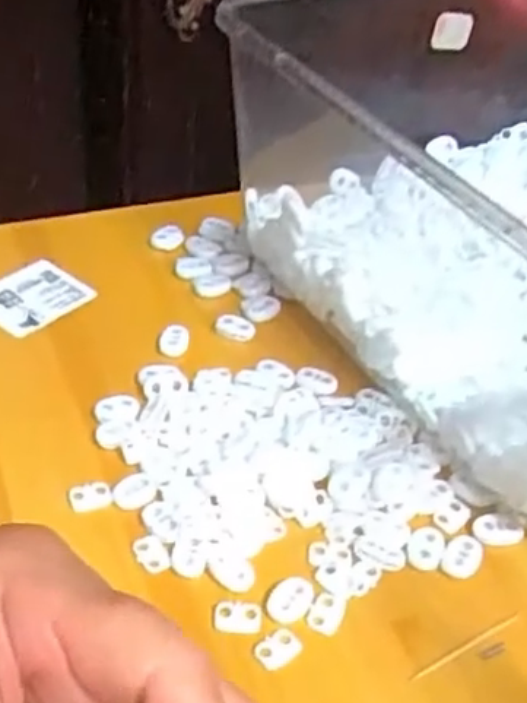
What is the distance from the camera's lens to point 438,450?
44.1 centimetres

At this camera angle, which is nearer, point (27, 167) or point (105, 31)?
point (105, 31)

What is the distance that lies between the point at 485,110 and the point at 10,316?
395 millimetres

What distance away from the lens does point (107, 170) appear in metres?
0.942

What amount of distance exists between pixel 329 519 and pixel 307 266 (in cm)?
15.4

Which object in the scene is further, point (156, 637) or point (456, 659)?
point (456, 659)

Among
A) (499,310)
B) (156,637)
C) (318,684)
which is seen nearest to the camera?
(156,637)

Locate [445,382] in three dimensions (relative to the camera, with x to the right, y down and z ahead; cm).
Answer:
(9.0, 1.7, 45.8)

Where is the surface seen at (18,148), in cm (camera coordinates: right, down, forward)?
(-24.3, -19.7, 89.7)

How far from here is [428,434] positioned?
0.442m

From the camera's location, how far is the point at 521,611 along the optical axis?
37.6cm

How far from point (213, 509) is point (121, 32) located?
1.727 feet

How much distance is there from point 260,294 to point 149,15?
351 mm

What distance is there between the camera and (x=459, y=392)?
0.458 metres

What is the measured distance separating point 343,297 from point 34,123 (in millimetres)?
522

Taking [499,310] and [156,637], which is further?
[499,310]

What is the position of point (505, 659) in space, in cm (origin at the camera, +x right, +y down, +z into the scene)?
(9.6, 12.4, 35.8)

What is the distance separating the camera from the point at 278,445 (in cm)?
42.5

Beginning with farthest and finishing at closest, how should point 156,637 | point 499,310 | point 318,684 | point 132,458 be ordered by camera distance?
point 499,310
point 132,458
point 318,684
point 156,637

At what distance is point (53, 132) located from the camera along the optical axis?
2.923ft

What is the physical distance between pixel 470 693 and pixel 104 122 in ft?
2.272

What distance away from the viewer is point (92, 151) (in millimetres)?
926

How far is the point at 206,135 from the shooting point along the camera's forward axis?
0.905 meters
